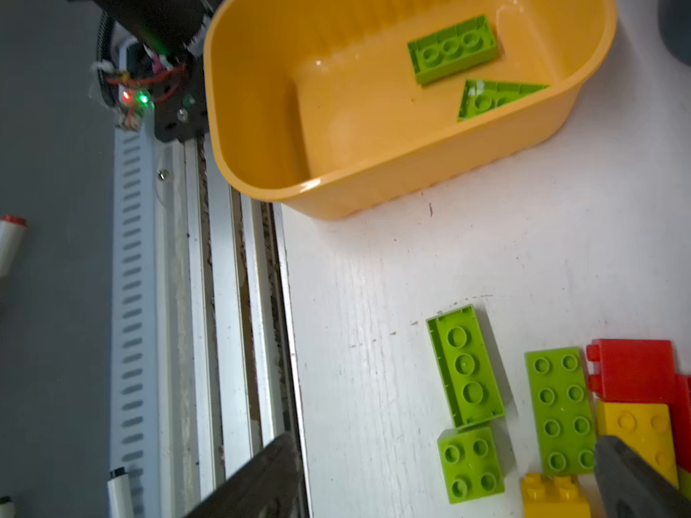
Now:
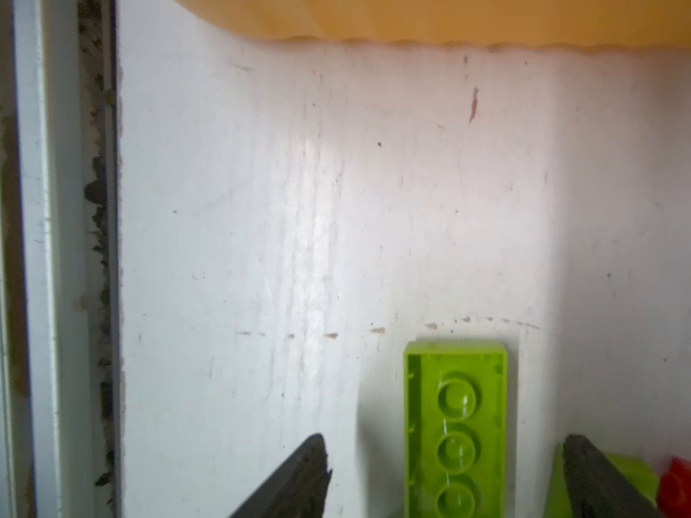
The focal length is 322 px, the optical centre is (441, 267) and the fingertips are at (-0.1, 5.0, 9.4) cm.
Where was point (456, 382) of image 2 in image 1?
[455, 327]
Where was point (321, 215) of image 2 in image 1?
[376, 278]
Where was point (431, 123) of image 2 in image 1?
[415, 223]
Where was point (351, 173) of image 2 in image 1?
[386, 256]
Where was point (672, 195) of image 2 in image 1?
[533, 212]
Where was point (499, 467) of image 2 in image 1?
[489, 365]
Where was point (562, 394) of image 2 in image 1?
[517, 324]
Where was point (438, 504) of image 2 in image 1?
[463, 395]
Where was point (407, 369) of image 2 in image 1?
[429, 328]
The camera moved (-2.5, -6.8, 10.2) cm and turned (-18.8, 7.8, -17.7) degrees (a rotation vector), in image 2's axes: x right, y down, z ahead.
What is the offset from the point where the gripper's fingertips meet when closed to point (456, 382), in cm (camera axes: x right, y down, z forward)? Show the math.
Match in image 1: (455, 327)
Lens distortion: small
Corrected for the turn = (455, 327) rotated by (18.8, -7.8, 17.7) degrees = (409, 216)
Shift in y = 216 - 382 = -166 px
Pixels from centre = 216 - 267 = -51 px
Depth = (focal length * move down - pixels from centre * move ahead) / shift = (322 * (-6.8) - (-51) * 10.2) / (-166) = (-2189.6 - (-520.2)) / (-166) = -1669.4 / (-166) = 10.1 cm
Right of the camera ~ 0.5 cm
Down from the camera ~ 3.4 cm
From the fingertips = (right, down, depth) - fingertips = (0.5, 3.4, 10.1) - (-0.1, 5.0, 9.4) = (0.6, -1.6, 0.7) cm
Between the fingers? maybe
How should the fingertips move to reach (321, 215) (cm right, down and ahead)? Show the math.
Match in image 1: (376, 278)
Lens distortion: small
Corrected for the turn = (376, 278) rotated by (18.8, -7.8, 17.7) degrees = (341, 139)
Shift in y = 139 - 215 = -76 px
Pixels from centre = 139 - 267 = -128 px
Depth = (focal length * move down - pixels from centre * move ahead) / shift = (322 * (-6.8) - (-128) * 10.2) / (-76) = (-2189.6 - (-1305.6)) / (-76) = -884 / (-76) = 11.6 cm
Right of the camera = (x - centre x) * depth / focal length = (321 - 441) * 11.6 / 322 = -4.3 cm
Down from the camera = (y - centre y) * depth / focal length = (215 - 267) * 11.6 / 322 = -1.9 cm
From the fingertips = (right, down, depth) - fingertips = (-4.3, -1.9, 11.6) - (-0.1, 5.0, 9.4) = (-4.2, -6.9, 2.2) cm
Between the fingers? no
